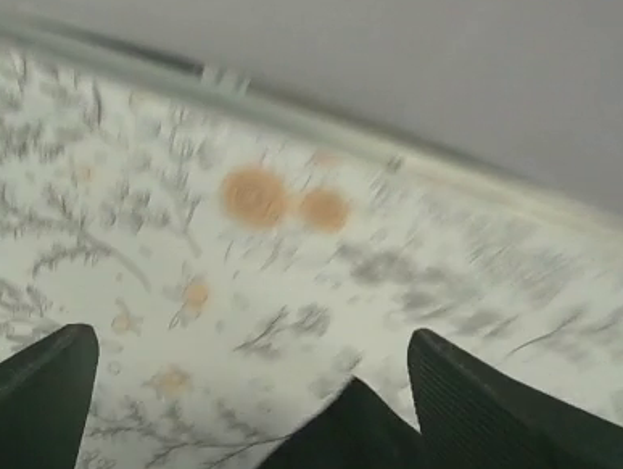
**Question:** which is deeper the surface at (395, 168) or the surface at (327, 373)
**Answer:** The surface at (395, 168).

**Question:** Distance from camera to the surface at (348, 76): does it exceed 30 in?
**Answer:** Nope.

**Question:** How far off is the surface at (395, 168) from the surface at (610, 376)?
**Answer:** 6.6 in.

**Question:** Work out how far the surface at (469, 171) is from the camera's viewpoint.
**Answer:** 15.6 in.

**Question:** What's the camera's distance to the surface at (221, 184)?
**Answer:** 14.1 in.

